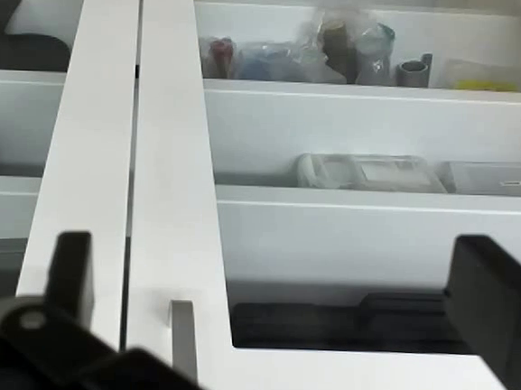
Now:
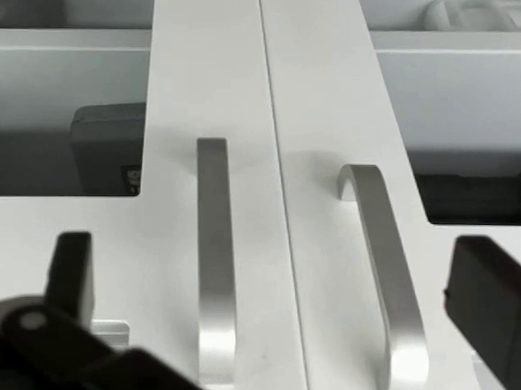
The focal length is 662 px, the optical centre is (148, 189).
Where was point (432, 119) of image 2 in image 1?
[286, 257]
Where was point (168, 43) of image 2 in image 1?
[52, 196]
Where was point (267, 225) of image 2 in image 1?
hidden
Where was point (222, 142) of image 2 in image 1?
hidden
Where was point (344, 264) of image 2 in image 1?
hidden
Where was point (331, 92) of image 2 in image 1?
[177, 239]
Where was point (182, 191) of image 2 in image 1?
hidden
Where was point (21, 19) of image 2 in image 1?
out of view
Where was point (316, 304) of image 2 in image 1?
out of view
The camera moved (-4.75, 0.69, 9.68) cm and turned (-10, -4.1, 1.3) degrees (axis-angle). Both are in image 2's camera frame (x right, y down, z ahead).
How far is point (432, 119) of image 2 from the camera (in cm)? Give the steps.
Match in image 1: (286, 257)
Lens distortion: small
Without the rotation = (286, 257) rotated by (10, 4.1, -1.3) degrees = (336, 138)
Shift in x = 336 − 432 = -96 px
Pixels from centre = 336 − 148 = 188 px
Depth = (focal length × move right − pixels from centre × move ahead) ÷ shift = (662 × (-4.75) − 188 × 9.68) ÷ (-96) = (-3144.5 − 1819.84) ÷ (-96) = -4964.34 ÷ (-96) = 51.7 cm
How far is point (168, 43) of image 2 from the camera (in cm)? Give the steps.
Match in image 1: (52, 196)
Lens distortion: small
Without the rotation = (52, 196) rotated by (10, 4.1, -1.3) degrees = (98, 82)
Shift in x = 98 − 168 = -70 px
Pixels from centre = 98 − 148 = -50 px
Depth = (focal length × move right − pixels from centre × move ahead) ÷ shift = (662 × (-4.75) − (-50) × 9.68) ÷ (-70) = (-3144.5 − (-484)) ÷ (-70) = -2660.5 ÷ (-70) = 38.0 cm
